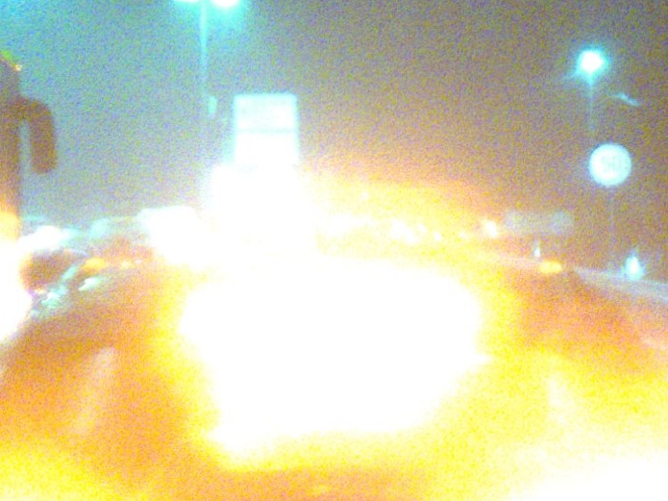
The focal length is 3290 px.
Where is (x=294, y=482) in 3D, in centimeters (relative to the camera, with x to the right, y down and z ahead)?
(-7, 39, 555)

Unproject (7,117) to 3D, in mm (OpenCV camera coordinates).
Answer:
(-2112, -853, 21315)

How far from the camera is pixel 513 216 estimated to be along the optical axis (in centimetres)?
552

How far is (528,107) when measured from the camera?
5.37 metres

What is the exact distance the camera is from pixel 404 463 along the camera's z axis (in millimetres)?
5555

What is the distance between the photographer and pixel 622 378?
5760mm

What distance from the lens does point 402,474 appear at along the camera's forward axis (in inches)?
219

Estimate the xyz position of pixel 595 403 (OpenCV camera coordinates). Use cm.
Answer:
(45, 26, 563)

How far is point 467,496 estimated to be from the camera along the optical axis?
5.52m

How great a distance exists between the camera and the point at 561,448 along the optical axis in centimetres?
542

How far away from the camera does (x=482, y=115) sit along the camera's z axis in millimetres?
5379

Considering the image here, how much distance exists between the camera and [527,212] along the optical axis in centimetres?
530
